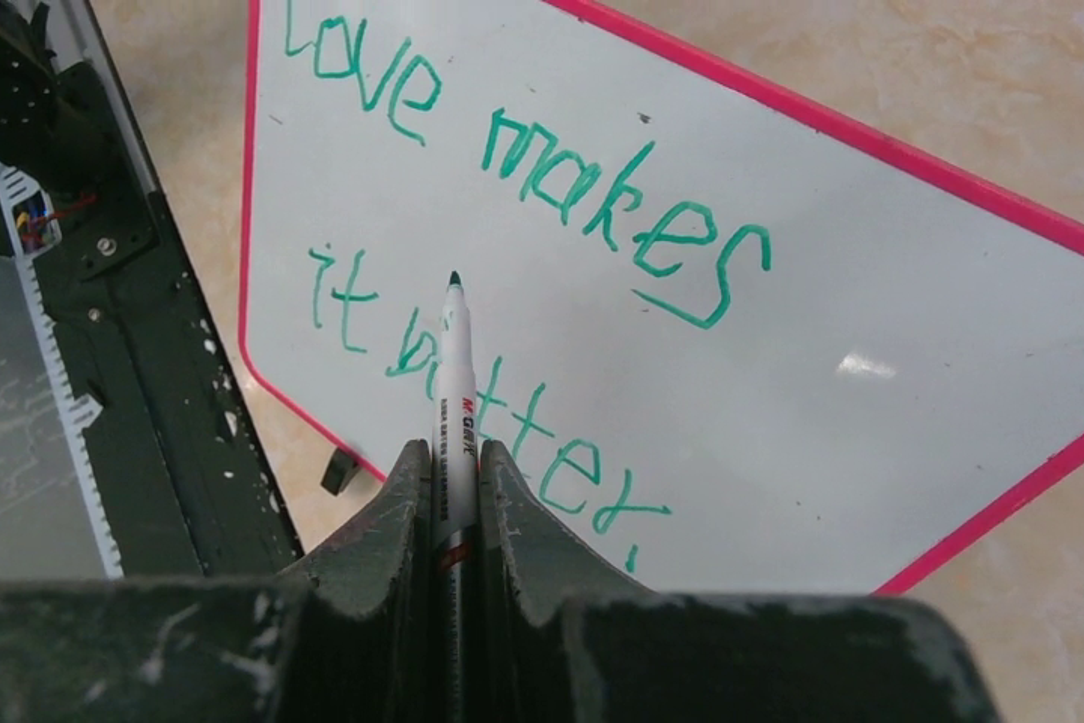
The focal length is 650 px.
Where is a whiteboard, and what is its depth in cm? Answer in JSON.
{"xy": [806, 368], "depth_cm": 21.9}
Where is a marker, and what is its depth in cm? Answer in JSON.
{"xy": [455, 463], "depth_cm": 12.3}
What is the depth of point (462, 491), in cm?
10.5
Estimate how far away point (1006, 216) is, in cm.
17.1
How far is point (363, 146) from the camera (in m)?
0.287
